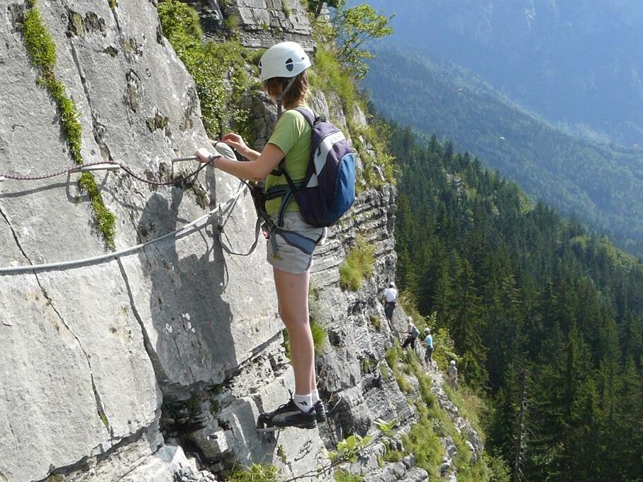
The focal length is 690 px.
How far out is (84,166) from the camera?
5211mm

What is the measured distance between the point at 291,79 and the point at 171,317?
220 centimetres

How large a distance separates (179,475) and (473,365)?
214ft

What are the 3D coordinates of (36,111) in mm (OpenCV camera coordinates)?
(-2036, -924, 4943)

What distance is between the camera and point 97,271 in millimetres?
5083

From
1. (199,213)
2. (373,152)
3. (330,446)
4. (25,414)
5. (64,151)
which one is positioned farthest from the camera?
(373,152)

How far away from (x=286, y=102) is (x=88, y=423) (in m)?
2.97

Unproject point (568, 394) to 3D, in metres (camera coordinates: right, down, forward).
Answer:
(20.38, 12.68, 57.45)

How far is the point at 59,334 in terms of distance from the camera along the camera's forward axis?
4633 millimetres

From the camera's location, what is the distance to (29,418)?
430 centimetres

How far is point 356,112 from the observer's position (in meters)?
17.0

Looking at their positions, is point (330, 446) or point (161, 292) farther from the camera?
point (330, 446)

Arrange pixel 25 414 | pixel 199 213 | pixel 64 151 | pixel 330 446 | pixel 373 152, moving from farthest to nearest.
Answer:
1. pixel 373 152
2. pixel 330 446
3. pixel 199 213
4. pixel 64 151
5. pixel 25 414

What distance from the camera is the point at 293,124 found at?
5577 millimetres

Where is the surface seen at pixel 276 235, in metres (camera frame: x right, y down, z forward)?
(-0.40, -0.05, 6.06)

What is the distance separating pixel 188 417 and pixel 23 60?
319cm

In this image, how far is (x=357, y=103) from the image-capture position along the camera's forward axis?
678 inches

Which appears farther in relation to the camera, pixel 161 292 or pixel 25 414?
pixel 161 292

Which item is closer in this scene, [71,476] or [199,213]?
[71,476]

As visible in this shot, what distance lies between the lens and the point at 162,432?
5796mm

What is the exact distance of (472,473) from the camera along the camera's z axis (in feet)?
64.2

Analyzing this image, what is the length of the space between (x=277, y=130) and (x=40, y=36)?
1.88m

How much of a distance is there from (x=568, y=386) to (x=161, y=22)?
56185mm
